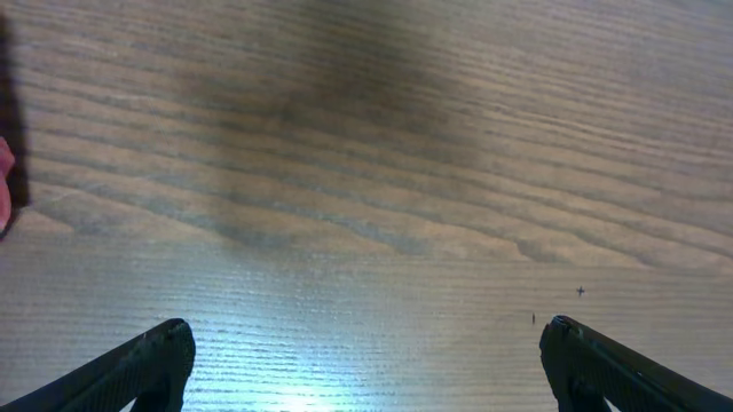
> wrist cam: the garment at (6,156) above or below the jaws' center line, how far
Estimate: 20 mm up.
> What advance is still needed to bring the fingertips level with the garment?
I'd say 85 mm.
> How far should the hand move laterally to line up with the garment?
Maybe 161 mm left.
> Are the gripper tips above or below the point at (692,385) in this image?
The gripper tips appear above the point at (692,385) in the image.
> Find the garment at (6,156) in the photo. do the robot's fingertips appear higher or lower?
The robot's fingertips are lower in the photo.
